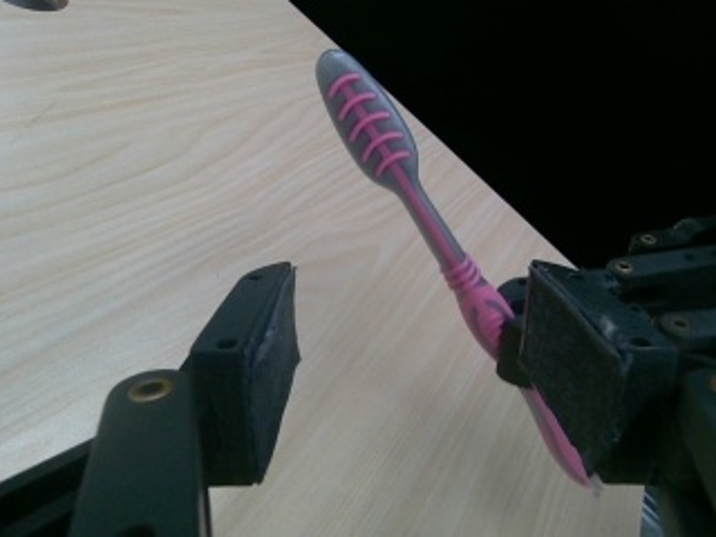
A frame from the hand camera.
Question: What's the depth to the spot at pixel (303, 470)? A rough figure will do.
Answer: approx. 215 millimeters

Question: If I'm looking through this camera, how far away is the spot at pixel (267, 504)? A rough figure will do.
Answer: approx. 199 millimeters

Question: What's the as-the-crow-flies distance from the spot at pixel (32, 403) to the spot at pixel (267, 504)? A rough figure will do.
Answer: approx. 97 millimeters

Question: closer one? the spot at pixel (253, 338) / the spot at pixel (32, 403)
Answer: the spot at pixel (253, 338)

Question: If I'm looking through this camera, how far away is the spot at pixel (88, 61)? A rough figure will do.
Answer: approx. 299 millimeters

Question: What's the camera-distance offset of the spot at pixel (361, 446) beyond the spot at pixel (670, 462)? A rough figure will do.
Answer: approx. 169 millimeters

Question: Estimate how far the spot at pixel (88, 61) lies from the spot at pixel (361, 446) in the physical scene. A rough figure will do.
Answer: approx. 279 millimeters

